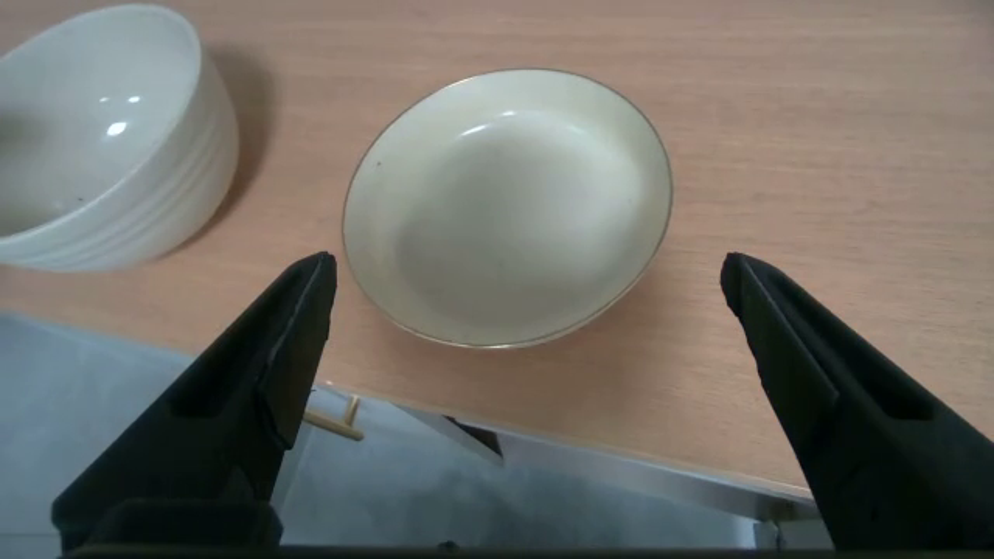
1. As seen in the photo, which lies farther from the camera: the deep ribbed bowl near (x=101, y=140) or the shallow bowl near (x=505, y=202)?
deep ribbed bowl
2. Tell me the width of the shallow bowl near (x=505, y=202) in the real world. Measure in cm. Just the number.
14.7
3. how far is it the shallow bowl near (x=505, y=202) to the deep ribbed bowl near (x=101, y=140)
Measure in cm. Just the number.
23.8
